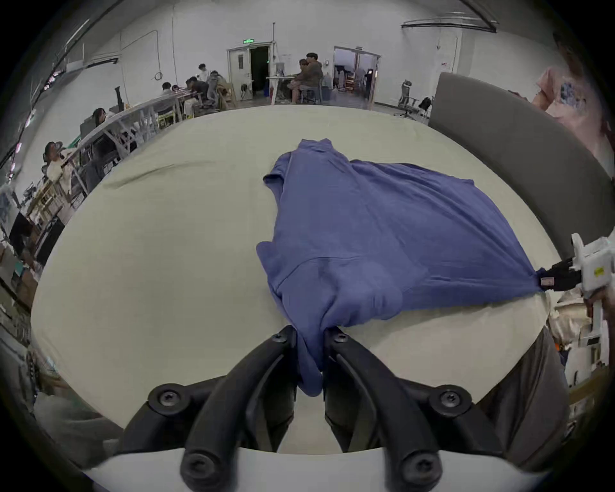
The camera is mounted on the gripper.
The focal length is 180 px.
Prompt: For this image, determine the depth of point (218, 187).
Response: 29.9 centimetres

Prompt: depth from camera for point (330, 119)
Response: 67.5 centimetres

Prompt: Of the two, point (301, 108) and point (207, 152), which is closest to the camera?
Response: point (207, 152)

Prompt: Guess how far point (234, 108) is from the lens.
Response: 368.5 centimetres

Prompt: how far away is point (252, 90) from the camera in this shot
Response: 466.2 centimetres

Prompt: camera to point (389, 120) distance pls
Response: 80.7 centimetres

